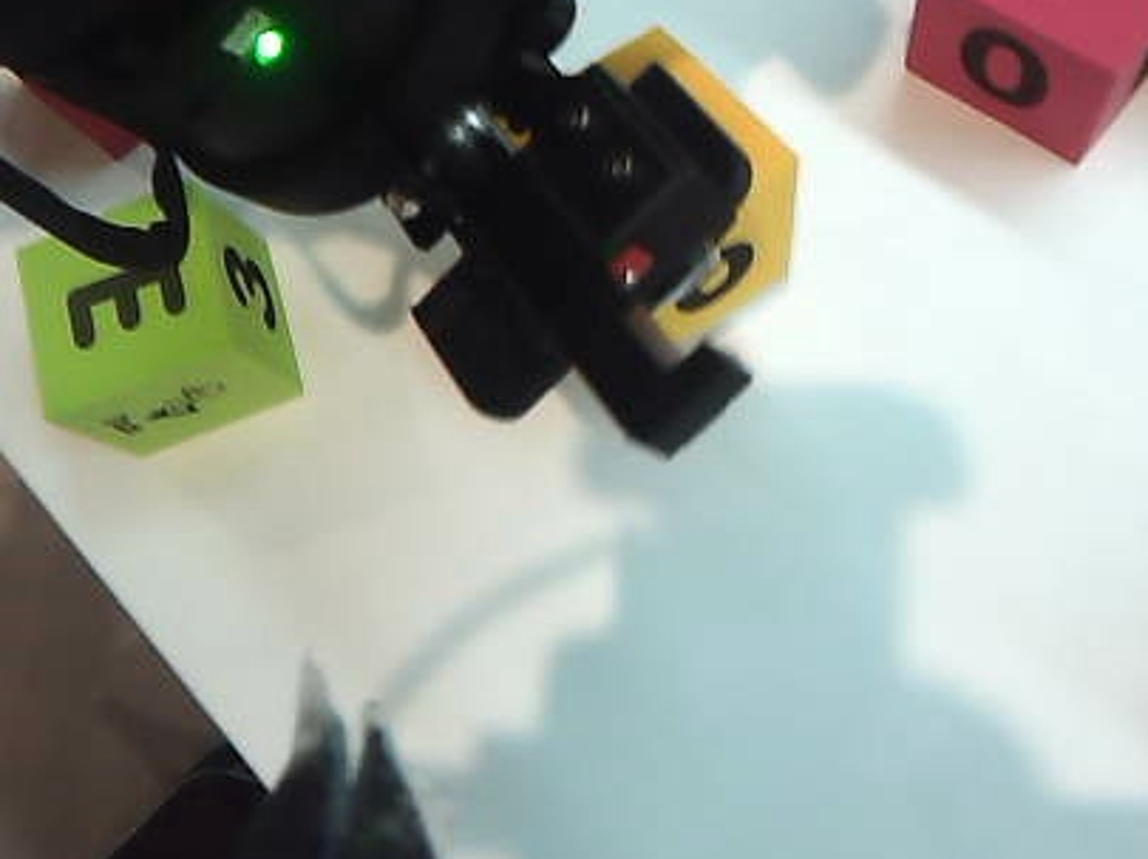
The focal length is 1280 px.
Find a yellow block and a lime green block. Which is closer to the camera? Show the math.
Yellow block: pixel (758, 245), depth ~ 28.1 cm
Lime green block: pixel (154, 358), depth ~ 31.8 cm
Depths: 28.1 < 31.8
Closer: yellow block
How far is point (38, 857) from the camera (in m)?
1.117
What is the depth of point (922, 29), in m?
0.325
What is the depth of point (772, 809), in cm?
29.6
